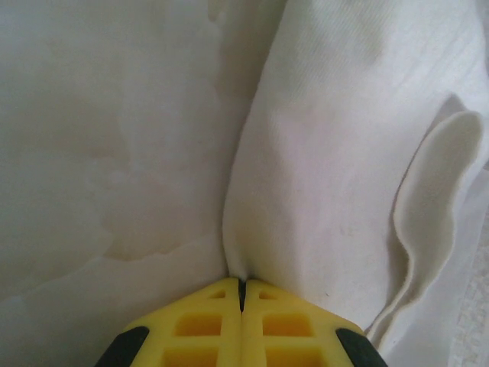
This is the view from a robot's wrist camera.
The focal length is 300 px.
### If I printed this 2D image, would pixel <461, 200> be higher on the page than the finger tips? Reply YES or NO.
YES.

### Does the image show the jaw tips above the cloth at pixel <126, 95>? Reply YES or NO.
NO.

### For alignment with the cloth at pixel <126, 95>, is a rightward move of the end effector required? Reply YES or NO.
NO.

